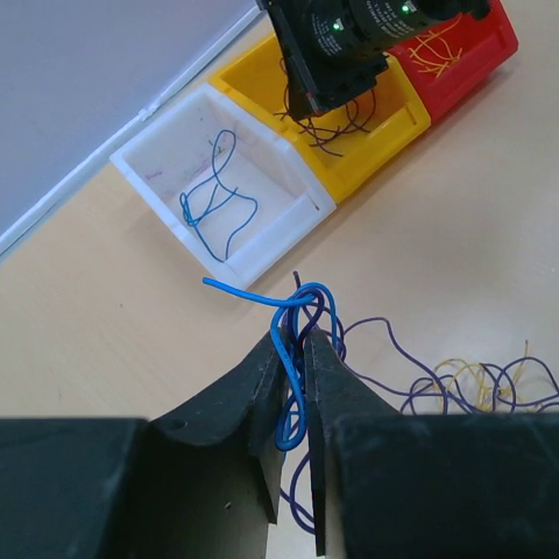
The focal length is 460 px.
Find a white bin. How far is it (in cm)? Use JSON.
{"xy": [167, 160], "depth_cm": 45.2}
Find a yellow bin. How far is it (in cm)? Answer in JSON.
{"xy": [253, 80], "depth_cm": 45.8}
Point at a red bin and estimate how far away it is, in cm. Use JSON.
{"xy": [454, 46], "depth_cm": 47.6}
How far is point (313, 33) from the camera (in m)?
0.321
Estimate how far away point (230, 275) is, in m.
0.374
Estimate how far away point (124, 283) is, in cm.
45.3
